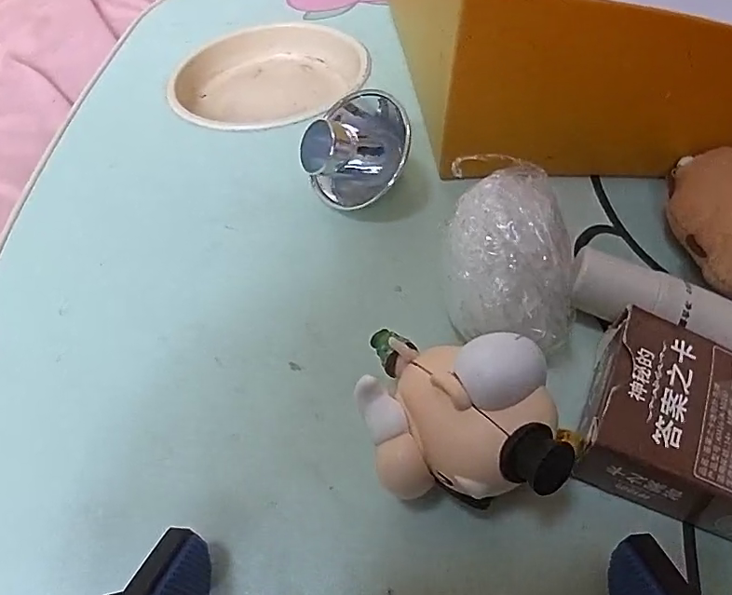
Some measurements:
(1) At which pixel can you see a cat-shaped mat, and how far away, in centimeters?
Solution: I can't tell, because I don't see any cat-shaped mat.
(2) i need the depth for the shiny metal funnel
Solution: Somewhere near 15.8 cm.
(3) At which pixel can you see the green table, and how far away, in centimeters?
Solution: 150,342, 14.7 cm
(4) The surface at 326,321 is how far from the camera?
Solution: I'd estimate 15.0 cm.
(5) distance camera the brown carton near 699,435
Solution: Maybe 10.7 cm.
